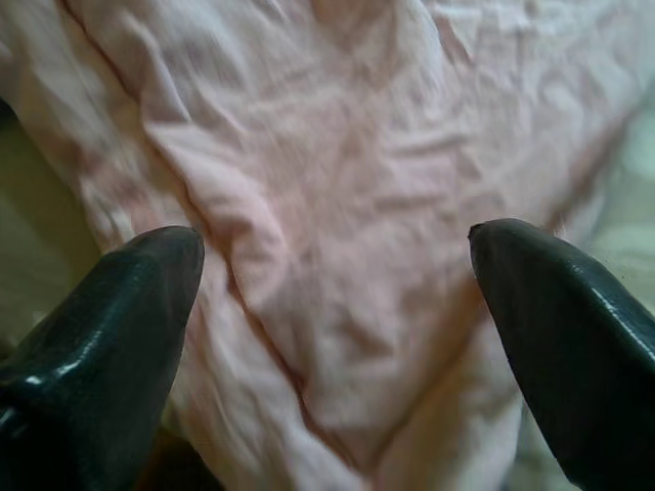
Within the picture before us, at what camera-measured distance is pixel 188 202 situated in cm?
14.1

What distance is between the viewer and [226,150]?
0.480 ft

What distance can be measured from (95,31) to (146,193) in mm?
65

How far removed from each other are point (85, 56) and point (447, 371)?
0.165 m

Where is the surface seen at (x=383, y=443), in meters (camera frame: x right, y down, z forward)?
(0.016, 0.054, 0.110)

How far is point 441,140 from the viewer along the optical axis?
0.449ft

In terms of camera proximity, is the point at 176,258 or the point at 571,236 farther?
the point at 571,236

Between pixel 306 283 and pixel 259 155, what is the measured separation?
0.053 m

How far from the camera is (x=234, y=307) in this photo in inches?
4.97

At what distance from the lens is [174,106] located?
0.484 ft

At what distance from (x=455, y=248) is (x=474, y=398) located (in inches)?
1.61

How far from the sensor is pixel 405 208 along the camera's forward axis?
126 mm

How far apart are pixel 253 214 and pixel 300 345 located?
0.151 feet

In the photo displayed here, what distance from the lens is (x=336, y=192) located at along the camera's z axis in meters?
0.136

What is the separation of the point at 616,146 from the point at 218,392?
149 mm

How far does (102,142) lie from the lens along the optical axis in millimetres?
147

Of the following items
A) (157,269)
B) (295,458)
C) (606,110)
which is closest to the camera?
(157,269)

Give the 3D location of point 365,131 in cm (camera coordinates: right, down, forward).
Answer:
(1.5, -4.0, 14.6)

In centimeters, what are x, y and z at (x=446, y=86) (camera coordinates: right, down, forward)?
(4.5, -5.7, 15.0)

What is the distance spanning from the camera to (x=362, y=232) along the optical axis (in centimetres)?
12.6

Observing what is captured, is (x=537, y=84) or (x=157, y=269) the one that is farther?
(x=537, y=84)

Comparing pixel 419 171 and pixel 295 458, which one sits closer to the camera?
pixel 295 458

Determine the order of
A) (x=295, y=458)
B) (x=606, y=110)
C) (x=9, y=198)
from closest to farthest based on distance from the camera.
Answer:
(x=295, y=458) → (x=606, y=110) → (x=9, y=198)
